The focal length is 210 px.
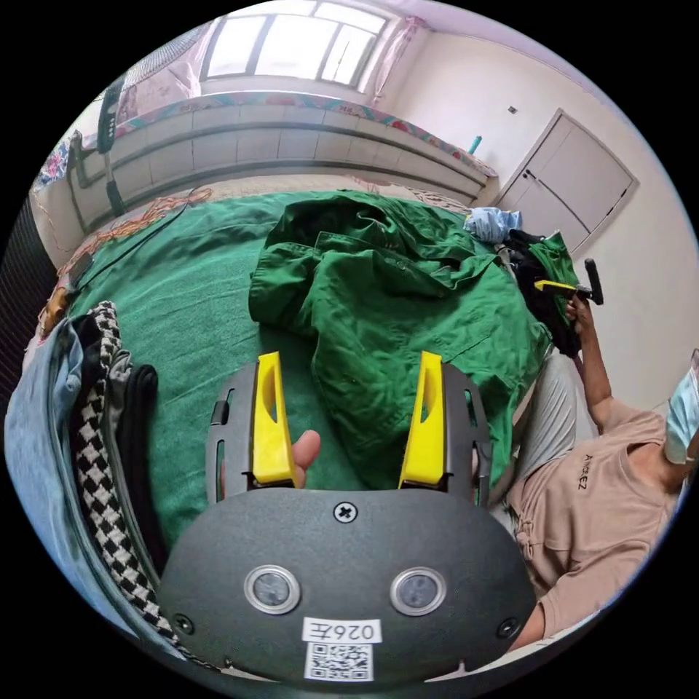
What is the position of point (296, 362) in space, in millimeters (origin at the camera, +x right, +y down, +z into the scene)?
(-94, 10, 340)

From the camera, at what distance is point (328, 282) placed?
31.9 centimetres

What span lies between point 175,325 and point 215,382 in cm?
15.3

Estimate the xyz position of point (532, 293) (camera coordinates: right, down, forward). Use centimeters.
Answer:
(84.2, -29.4, 70.9)

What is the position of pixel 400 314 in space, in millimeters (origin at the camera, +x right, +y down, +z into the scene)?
(105, -92, 429)

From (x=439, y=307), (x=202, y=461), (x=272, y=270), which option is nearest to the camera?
(x=202, y=461)

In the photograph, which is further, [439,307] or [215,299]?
[439,307]

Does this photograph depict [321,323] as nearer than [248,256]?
Yes

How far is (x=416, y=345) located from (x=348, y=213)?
326mm

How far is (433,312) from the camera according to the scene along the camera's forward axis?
46.0 cm

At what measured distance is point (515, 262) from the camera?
2.540ft

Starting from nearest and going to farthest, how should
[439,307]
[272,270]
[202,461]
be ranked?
1. [202,461]
2. [272,270]
3. [439,307]

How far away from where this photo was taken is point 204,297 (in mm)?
338

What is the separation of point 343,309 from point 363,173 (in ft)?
5.763

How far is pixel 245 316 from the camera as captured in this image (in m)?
0.347

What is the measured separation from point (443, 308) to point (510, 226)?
36.21 inches

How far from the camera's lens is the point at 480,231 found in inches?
32.50

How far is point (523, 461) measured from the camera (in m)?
0.534

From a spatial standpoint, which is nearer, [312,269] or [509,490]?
[312,269]

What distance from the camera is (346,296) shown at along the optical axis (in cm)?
34.8

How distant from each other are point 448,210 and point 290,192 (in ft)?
2.865

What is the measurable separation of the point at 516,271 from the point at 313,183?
1.025 m

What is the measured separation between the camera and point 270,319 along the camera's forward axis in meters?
0.328
